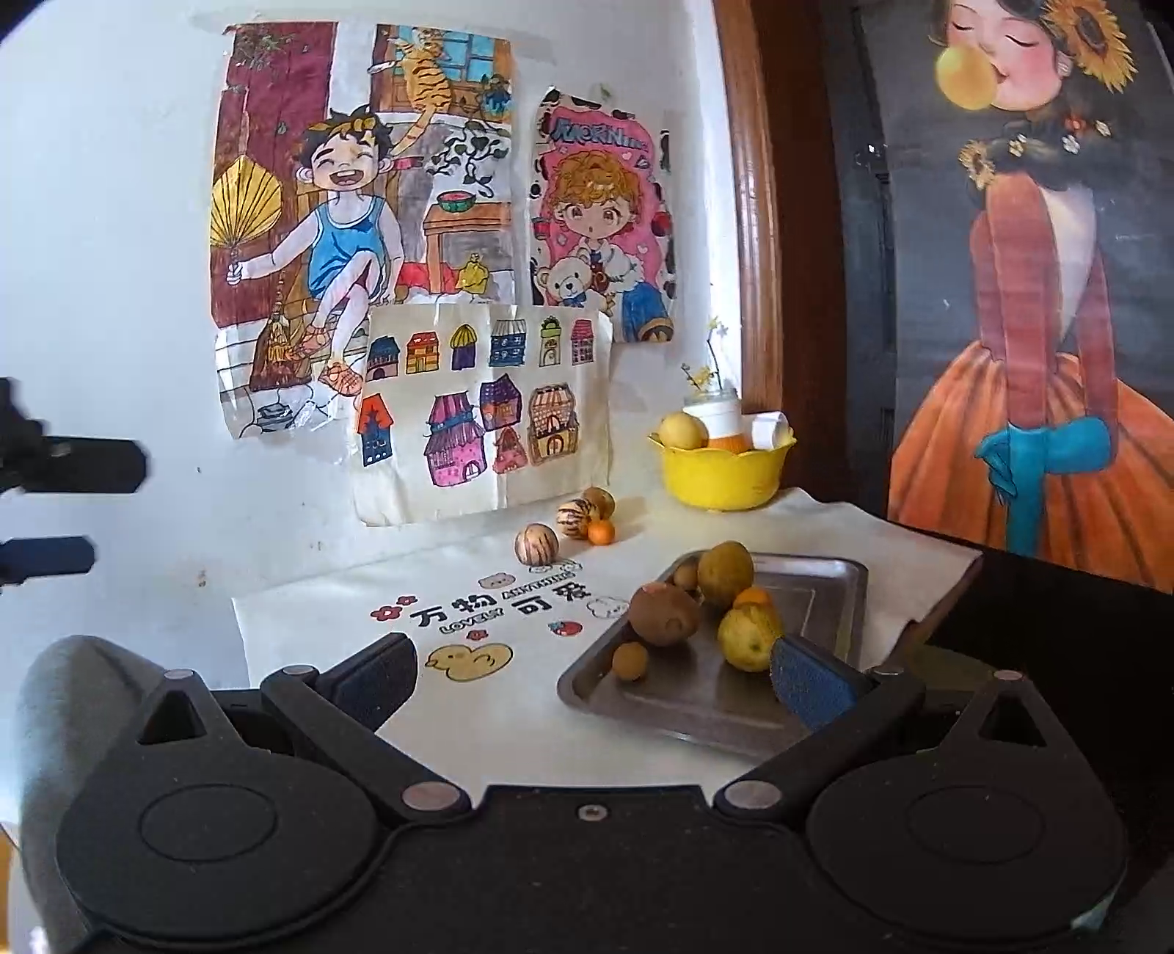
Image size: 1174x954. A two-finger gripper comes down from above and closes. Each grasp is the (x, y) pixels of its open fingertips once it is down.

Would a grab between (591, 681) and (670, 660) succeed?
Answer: Yes

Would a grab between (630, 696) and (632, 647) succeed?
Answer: No

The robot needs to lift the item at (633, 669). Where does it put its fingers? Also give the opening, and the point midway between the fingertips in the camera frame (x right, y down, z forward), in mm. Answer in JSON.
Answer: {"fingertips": [[592, 677], [665, 659]], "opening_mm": 60, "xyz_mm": [29, 124, 408]}

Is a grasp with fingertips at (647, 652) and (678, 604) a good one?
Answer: Yes

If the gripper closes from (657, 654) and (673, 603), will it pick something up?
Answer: Yes

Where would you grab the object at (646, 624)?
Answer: [[616, 625], [712, 623]]

